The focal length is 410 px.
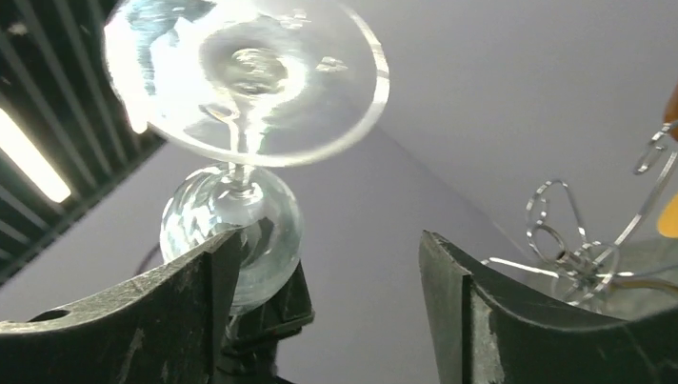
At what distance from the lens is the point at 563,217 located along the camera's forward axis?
86.5 centimetres

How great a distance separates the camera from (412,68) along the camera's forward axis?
83.4cm

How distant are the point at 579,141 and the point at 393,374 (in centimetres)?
59.9

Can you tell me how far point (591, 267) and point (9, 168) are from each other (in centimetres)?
284.8

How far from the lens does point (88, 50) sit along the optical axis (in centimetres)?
221.5

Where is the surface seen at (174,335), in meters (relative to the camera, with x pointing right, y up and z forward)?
(-0.037, -0.032, 0.093)

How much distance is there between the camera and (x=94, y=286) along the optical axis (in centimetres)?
81.9

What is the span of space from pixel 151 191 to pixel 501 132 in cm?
74.2

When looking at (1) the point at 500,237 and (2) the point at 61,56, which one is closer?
(1) the point at 500,237

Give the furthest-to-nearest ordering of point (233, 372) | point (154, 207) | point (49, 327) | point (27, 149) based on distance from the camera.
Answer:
point (27, 149) → point (154, 207) → point (233, 372) → point (49, 327)

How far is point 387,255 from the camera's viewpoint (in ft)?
3.184

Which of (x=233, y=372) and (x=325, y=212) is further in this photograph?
(x=325, y=212)

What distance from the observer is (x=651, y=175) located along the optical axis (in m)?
0.655

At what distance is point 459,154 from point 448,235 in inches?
8.27

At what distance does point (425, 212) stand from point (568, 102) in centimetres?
44.4

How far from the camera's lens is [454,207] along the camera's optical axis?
105.1 cm

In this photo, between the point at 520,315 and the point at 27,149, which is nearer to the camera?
the point at 520,315

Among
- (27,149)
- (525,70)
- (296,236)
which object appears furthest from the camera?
(27,149)

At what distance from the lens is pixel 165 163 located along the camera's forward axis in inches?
36.46

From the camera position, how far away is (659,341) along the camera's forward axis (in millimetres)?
39

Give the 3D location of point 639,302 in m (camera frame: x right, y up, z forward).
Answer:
(0.491, -0.181, 0.662)

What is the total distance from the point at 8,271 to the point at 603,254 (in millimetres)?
3679

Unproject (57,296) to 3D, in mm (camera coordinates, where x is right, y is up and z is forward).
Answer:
(-544, -202, 800)
